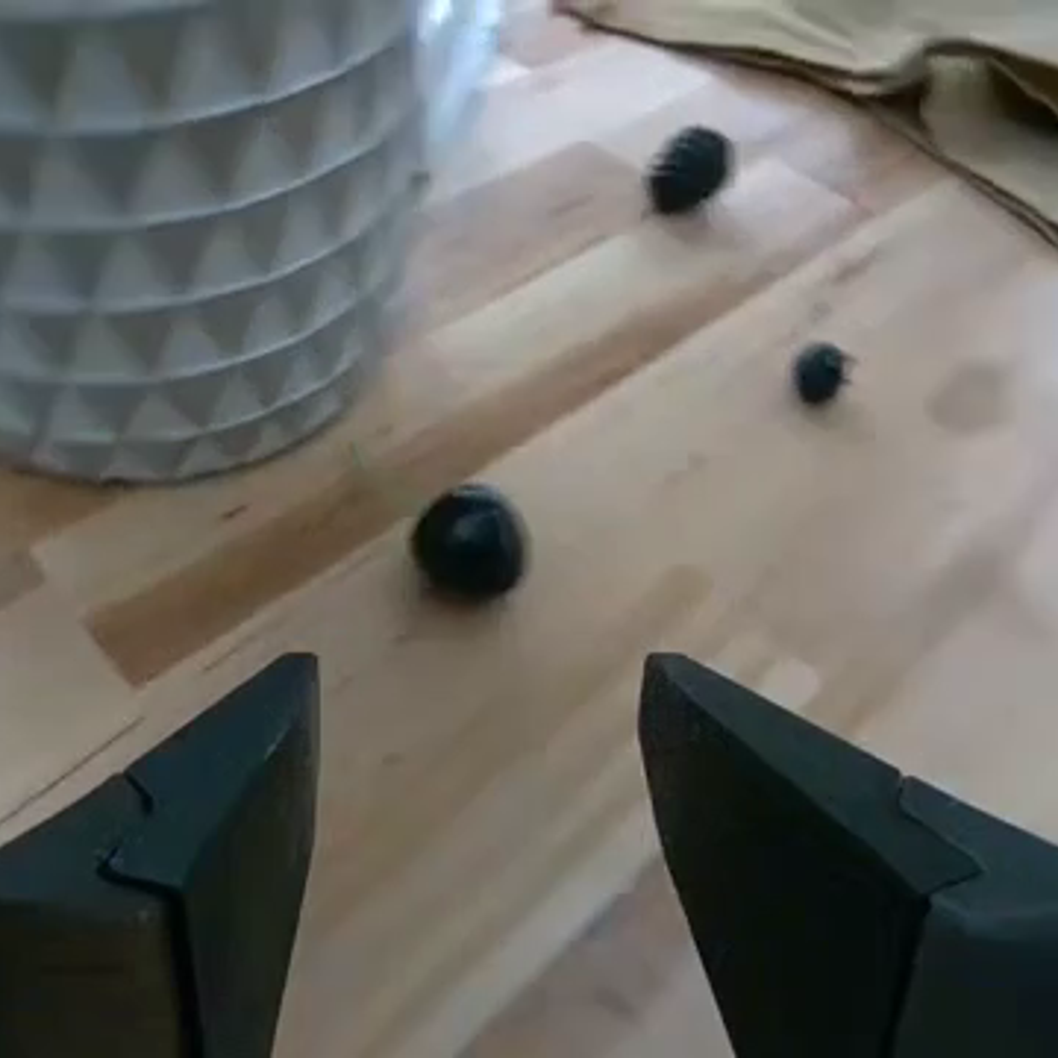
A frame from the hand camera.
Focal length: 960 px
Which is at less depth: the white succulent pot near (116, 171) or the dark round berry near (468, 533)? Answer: the white succulent pot
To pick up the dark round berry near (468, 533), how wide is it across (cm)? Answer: 2.4 cm wide.
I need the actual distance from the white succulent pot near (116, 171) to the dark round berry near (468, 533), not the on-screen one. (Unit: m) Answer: Roughly 0.093 m in a straight line.
